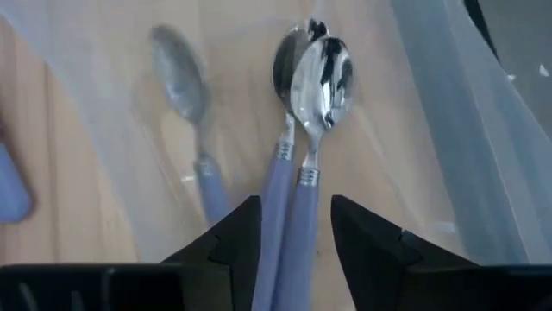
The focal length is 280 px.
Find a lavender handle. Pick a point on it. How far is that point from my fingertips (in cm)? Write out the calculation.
Where the fingertips would meet: at (300, 204), depth ≈ 10.9 cm
Lavender handle: at (291, 290), depth ≈ 14.1 cm
Forward = object depth − fingertip depth = 14.1 − 10.9 = 3.2 cm
Right of the fingertips ≈ -0.1 cm
Down from the fingertips ≈ 5.0 cm
Straight-line distance = √(forward² + right² + down²) = √(3.2² + (-0.1)² + 5.0²) = 5.9 cm
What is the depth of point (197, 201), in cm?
15.5
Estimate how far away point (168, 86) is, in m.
0.166
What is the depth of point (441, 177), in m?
0.174
